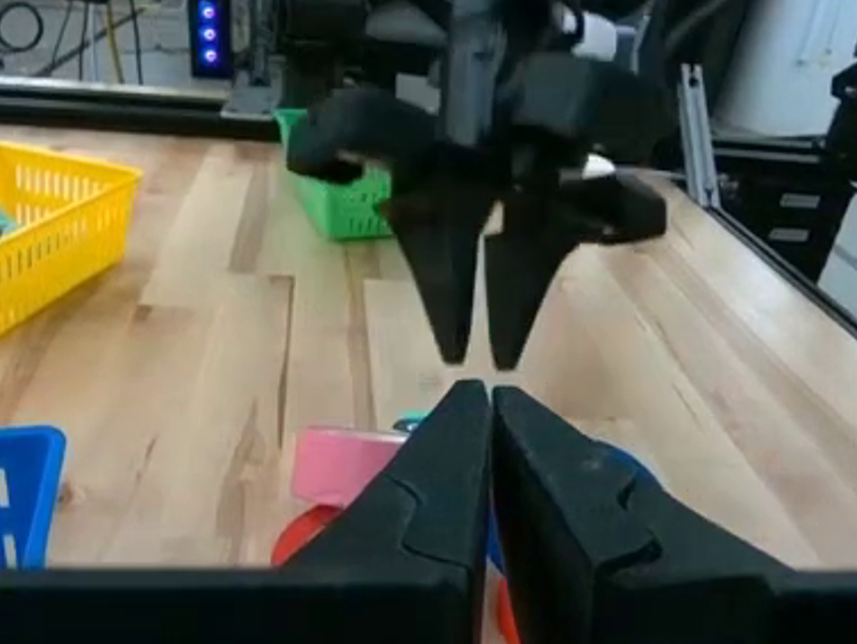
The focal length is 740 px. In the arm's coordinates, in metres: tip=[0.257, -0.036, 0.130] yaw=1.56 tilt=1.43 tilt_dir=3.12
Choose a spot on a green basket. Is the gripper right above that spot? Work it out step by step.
Green basket: at (342, 212)
Spot straight below the gripper: below the picture
Error right in the picture ≈ -0.055 m
Error up in the picture ≈ 0.404 m
Picture right, in the arm's axes = (cos(yaw), sin(yaw)) = (cos(1.56), sin(1.56)) = (0.011, 1.000)
Picture up, in the arm's axes = (-sin(yaw), cos(yaw)) = (-1.000, 0.011)
Move = error right * picture right + error up * picture up = -0.055 * (0.011, 1.000) + 0.404 * (-1.000, 0.011) = (-0.405, -0.051) m
New position = tip + move = (0.257, -0.036) + (-0.405, -0.051) = (-0.148, -0.087) m
Length of the move = sqrt((-0.405)^2 + (-0.051)^2) = 0.408 m
Lined up (within 0.02 m)? 0.408 >= 0.02, so no
